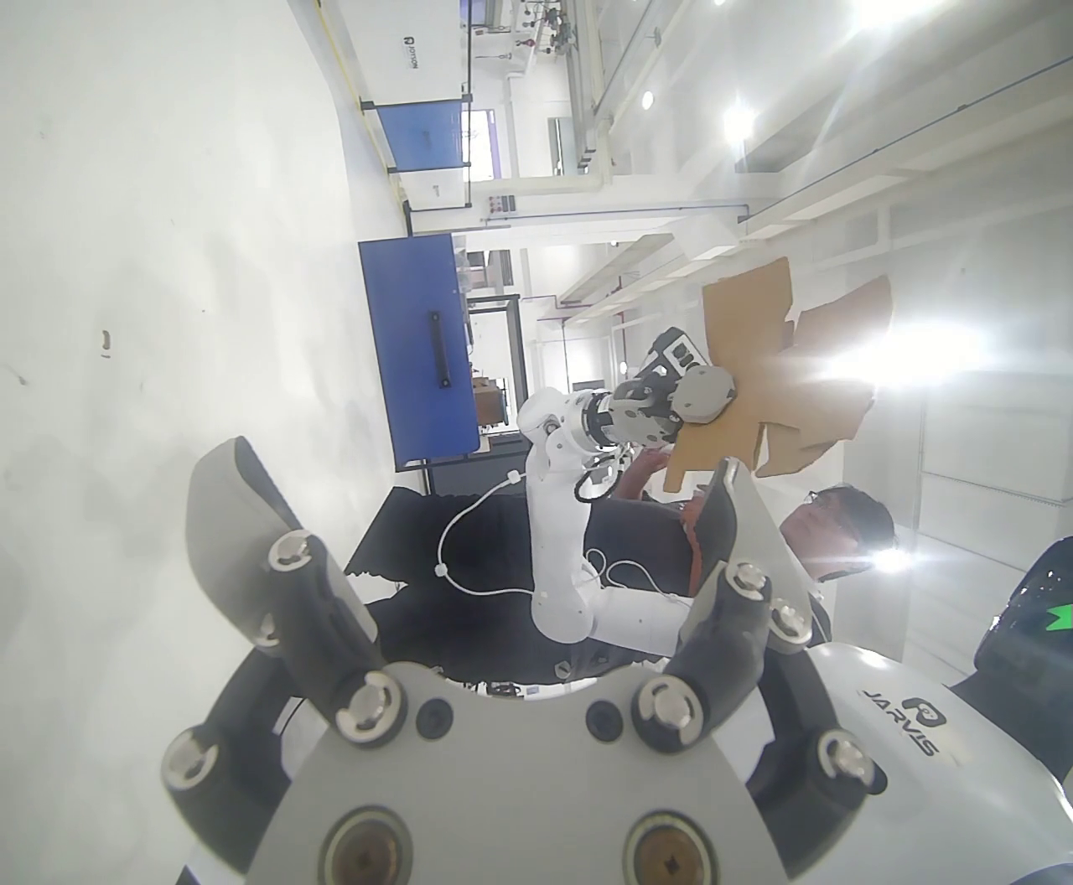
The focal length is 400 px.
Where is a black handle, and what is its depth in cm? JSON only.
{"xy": [433, 314], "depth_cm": 70.9}
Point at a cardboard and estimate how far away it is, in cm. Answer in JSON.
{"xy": [776, 360], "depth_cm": 28.7}
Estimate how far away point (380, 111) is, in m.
3.91
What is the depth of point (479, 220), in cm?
579.3
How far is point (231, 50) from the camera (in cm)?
26.9
